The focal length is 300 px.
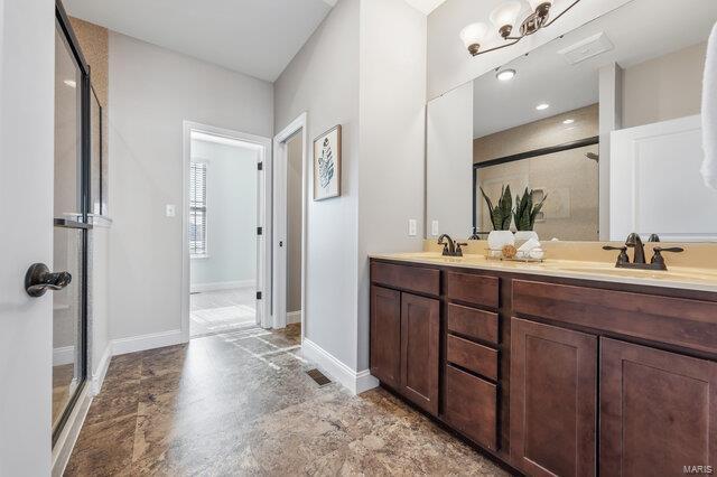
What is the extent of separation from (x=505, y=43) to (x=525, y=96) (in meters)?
0.37

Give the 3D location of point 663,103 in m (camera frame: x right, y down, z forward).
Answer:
(1.32, -0.59, 1.31)

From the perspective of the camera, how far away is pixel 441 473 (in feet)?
4.33

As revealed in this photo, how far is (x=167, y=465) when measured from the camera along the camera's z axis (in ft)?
4.48

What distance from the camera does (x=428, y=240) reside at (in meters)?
2.33

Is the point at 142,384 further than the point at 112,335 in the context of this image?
No

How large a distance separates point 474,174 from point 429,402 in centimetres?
143

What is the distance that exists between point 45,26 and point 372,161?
1.55 metres

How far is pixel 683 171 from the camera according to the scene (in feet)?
4.10

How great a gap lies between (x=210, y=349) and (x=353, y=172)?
204 cm

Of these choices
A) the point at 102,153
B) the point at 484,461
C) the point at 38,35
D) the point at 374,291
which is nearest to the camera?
the point at 38,35

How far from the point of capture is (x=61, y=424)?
1.41 metres

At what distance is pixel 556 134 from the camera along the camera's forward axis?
1.65 meters

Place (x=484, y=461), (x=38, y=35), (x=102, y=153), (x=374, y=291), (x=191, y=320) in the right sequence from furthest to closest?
(x=191, y=320)
(x=102, y=153)
(x=374, y=291)
(x=484, y=461)
(x=38, y=35)

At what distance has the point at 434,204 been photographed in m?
2.28

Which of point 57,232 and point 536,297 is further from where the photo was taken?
point 57,232

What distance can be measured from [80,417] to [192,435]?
659 millimetres

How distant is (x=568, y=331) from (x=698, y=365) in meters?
0.31

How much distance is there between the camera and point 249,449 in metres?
1.46

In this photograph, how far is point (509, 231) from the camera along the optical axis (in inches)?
70.1

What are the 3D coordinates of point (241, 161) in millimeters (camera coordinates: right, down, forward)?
(-2281, -1495, 5875)

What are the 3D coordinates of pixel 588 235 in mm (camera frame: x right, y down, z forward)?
(1168, -14, 1530)

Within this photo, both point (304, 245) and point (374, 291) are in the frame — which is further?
point (304, 245)
